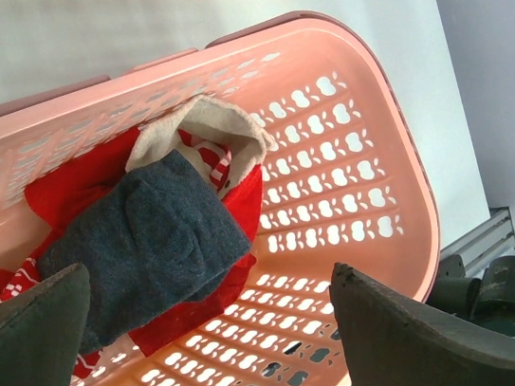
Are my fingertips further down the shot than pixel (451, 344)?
No.
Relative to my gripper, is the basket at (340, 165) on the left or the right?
Right.
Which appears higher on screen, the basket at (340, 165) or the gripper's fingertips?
The basket at (340, 165).
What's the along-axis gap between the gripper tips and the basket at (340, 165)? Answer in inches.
5.8 inches.
